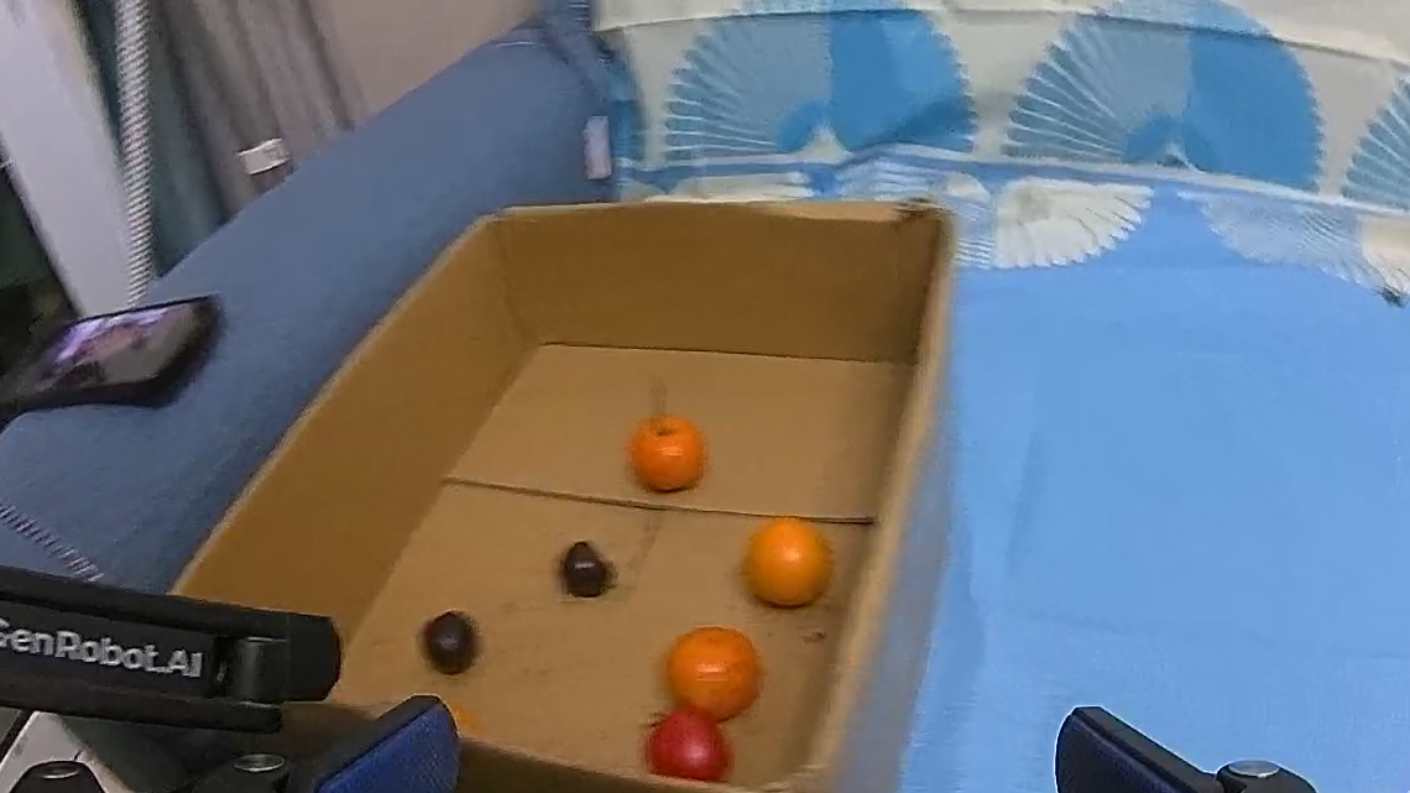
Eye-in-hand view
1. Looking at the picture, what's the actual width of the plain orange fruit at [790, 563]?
The breadth of the plain orange fruit at [790, 563] is about 3.9 centimeters.
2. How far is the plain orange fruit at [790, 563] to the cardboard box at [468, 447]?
The straight-line distance between the plain orange fruit at [790, 563] and the cardboard box at [468, 447] is 23.4 centimeters.
